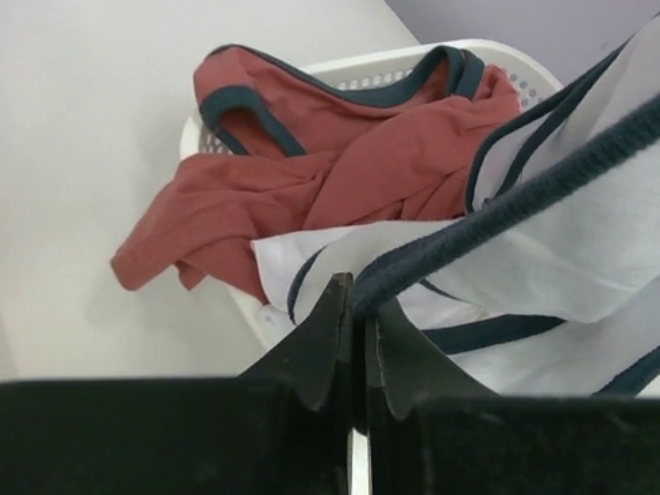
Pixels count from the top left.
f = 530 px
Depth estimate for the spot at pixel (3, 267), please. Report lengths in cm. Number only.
36.7
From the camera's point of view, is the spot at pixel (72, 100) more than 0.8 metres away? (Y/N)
N
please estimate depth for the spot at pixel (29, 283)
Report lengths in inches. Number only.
14.4
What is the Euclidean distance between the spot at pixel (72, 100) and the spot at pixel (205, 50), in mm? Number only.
131
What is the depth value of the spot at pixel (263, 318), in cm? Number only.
30.1
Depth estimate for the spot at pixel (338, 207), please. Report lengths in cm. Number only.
38.4
